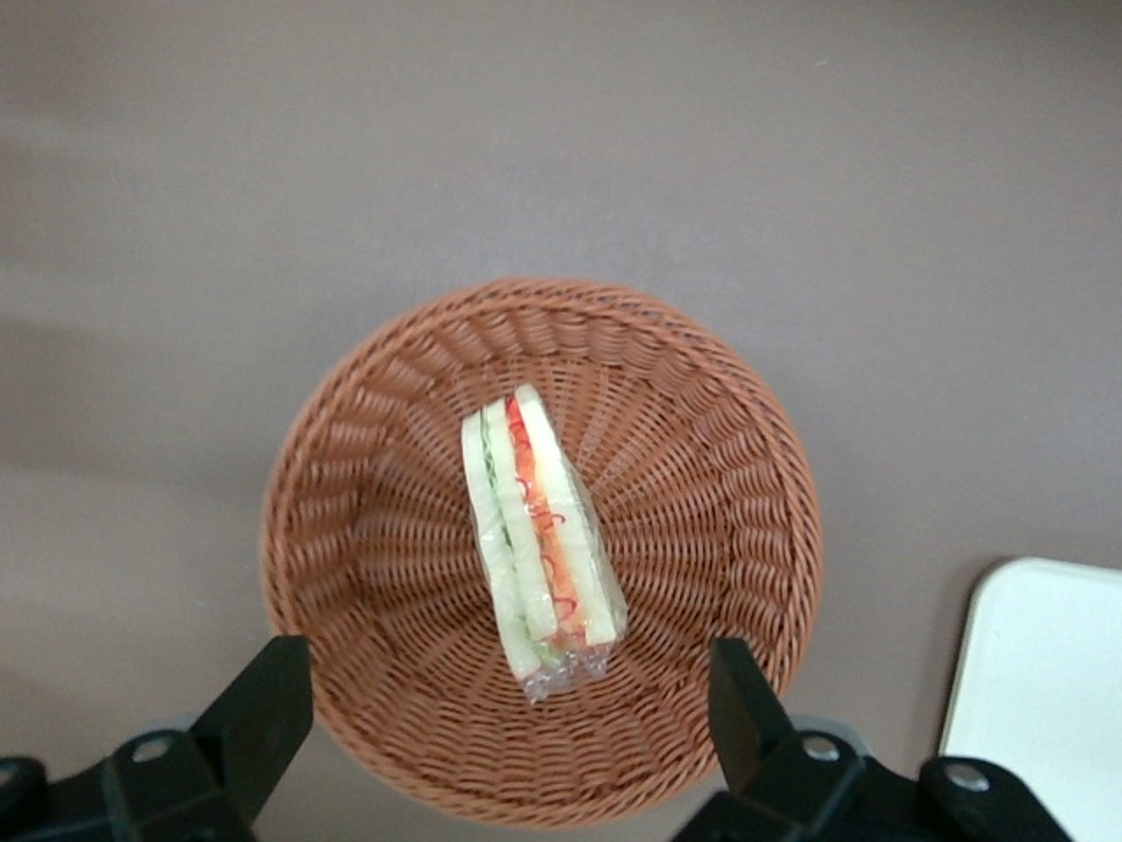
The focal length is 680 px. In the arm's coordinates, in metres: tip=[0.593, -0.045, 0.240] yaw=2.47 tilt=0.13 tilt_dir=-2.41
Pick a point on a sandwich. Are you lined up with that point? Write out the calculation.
Sandwich: pixel (539, 546)
Spot straight below the gripper: (530, 531)
Error right in the picture ~ 0.004 m
Error up in the picture ~ -0.006 m
Picture right, in the arm's axes = (cos(yaw), sin(yaw)) = (cos(2.47), sin(2.47)) = (-0.783, 0.622)
Picture up, in the arm's axes = (-sin(yaw), cos(yaw)) = (-0.622, -0.783)
Move = error right * picture right + error up * picture up = 0.004 * (-0.783, 0.622) + (-0.006) * (-0.622, -0.783) = (0.001, 0.007) m
New position = tip + move = (0.593, -0.045) + (0.001, 0.007) = (0.594, -0.038) m
Distance to move = sqrt(0.001**2 + 0.007**2) = 0.007 m
Lined up (within 0.02 m)? 0.007 < 0.02, so yes
